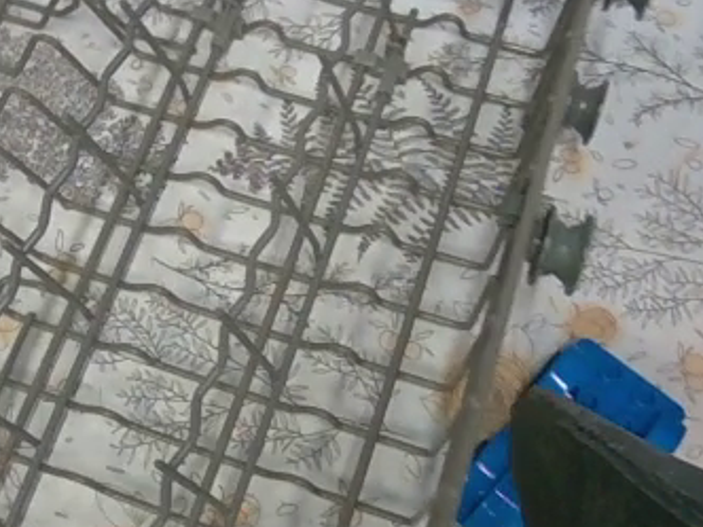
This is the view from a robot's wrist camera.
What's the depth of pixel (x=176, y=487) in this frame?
0.372 metres
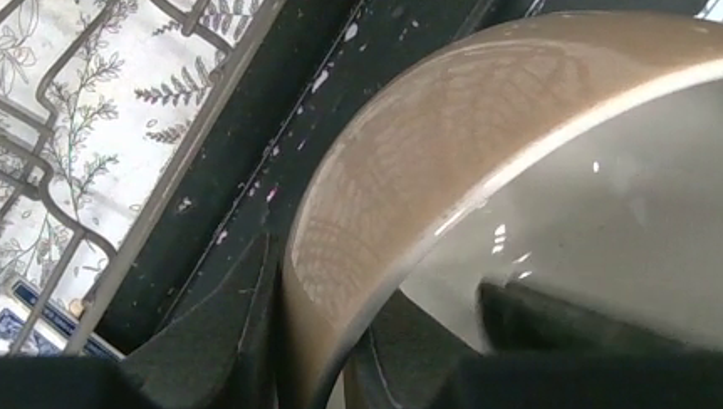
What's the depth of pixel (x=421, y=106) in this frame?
0.107 metres
